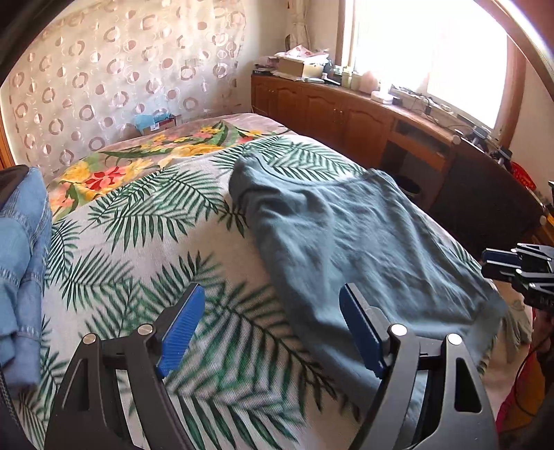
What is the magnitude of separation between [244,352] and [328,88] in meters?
1.509

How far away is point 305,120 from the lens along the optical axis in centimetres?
144.0

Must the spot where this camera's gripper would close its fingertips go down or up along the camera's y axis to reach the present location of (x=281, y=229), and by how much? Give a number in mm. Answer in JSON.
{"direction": "up", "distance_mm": 38}

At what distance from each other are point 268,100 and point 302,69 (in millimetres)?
484

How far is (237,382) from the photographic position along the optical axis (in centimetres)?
11.5

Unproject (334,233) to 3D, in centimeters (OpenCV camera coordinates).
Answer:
(5.8, 0.0, 19.0)

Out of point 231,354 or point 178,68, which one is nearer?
point 231,354

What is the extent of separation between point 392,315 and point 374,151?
1.238m

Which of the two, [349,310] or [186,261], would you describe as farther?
[186,261]

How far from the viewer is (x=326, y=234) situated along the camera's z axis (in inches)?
7.34

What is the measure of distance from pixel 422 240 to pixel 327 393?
0.182 metres

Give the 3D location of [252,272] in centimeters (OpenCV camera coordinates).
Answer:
(-1.6, 3.2, 17.6)

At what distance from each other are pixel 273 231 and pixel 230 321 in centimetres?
7.8

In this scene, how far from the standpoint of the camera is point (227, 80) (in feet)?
5.073

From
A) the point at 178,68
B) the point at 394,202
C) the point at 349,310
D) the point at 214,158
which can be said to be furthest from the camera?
the point at 178,68

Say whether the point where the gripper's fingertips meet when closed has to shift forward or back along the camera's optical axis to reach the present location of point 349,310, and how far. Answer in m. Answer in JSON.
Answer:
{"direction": "back", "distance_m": 0.036}

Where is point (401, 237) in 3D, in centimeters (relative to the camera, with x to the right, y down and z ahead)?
(13.5, 0.4, 19.4)

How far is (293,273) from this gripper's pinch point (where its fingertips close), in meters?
0.030

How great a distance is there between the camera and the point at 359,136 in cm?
114.5

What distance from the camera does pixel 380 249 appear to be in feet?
0.599

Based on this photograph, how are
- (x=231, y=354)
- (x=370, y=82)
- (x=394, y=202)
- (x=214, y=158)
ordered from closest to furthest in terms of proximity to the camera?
1. (x=231, y=354)
2. (x=394, y=202)
3. (x=214, y=158)
4. (x=370, y=82)

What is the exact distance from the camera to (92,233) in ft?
0.642

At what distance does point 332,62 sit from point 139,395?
2032mm

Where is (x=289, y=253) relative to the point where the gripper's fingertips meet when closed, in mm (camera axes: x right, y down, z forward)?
(14, -20, 33)

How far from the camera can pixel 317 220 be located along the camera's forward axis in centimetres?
19.7

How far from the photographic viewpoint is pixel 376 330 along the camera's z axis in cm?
7.1
